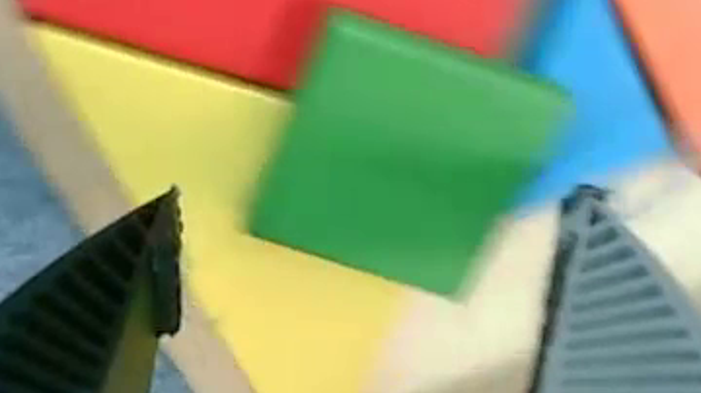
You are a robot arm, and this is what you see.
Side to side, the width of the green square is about 3.3 centimetres.
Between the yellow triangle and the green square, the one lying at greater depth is the yellow triangle.
